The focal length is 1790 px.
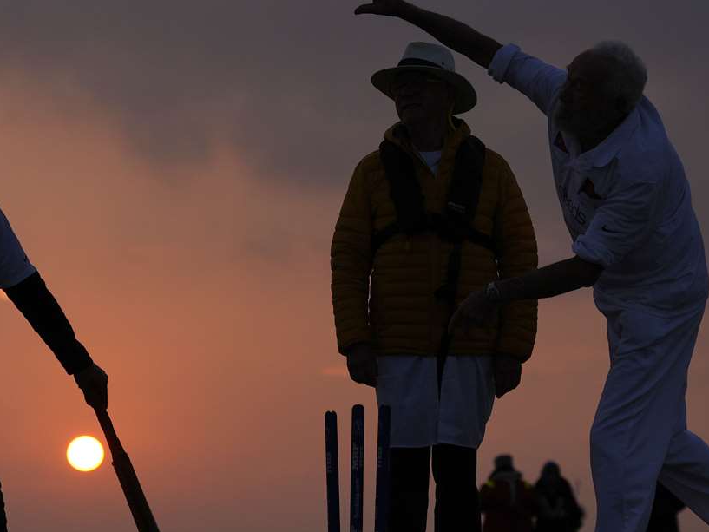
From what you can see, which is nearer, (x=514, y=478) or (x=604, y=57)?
(x=604, y=57)

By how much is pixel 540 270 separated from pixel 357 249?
1.08 m

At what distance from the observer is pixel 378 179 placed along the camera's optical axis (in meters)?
7.68

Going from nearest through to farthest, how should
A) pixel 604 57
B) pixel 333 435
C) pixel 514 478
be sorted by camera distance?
pixel 604 57 → pixel 333 435 → pixel 514 478

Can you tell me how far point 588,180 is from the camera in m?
6.83

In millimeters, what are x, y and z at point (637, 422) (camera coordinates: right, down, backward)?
(1101, 608, -6988)

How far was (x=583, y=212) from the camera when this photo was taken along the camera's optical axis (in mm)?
6966

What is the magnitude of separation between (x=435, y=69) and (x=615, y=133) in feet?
3.73

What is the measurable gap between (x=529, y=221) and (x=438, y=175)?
18.8 inches

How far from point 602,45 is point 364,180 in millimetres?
1366

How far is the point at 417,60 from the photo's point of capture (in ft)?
25.2

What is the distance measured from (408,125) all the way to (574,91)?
1.17 meters

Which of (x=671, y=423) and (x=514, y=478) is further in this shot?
(x=514, y=478)

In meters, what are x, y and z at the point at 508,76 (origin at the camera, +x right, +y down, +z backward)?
(0.63, -0.77, -7.27)

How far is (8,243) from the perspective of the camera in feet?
23.2

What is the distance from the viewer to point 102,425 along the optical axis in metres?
7.16

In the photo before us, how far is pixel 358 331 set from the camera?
7510 mm

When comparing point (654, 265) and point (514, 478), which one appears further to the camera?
point (514, 478)

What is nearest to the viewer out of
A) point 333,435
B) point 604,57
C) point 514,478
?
point 604,57

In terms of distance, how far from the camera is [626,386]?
6979 mm

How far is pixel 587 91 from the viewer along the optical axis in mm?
6683

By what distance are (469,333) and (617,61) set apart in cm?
142

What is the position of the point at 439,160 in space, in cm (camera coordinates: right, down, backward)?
(37, -45, -770)
